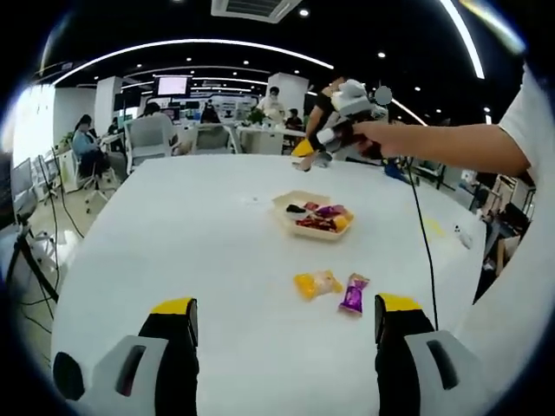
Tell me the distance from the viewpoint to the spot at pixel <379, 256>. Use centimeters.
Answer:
37.5 centimeters
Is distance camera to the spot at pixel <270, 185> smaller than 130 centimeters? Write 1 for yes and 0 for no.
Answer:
1
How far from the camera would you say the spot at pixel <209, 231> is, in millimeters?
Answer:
368 millimeters
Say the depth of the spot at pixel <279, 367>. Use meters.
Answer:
0.161 meters
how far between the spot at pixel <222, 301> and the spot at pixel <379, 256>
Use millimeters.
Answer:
342 millimeters
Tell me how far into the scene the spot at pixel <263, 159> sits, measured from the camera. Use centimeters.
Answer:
95.8 centimeters
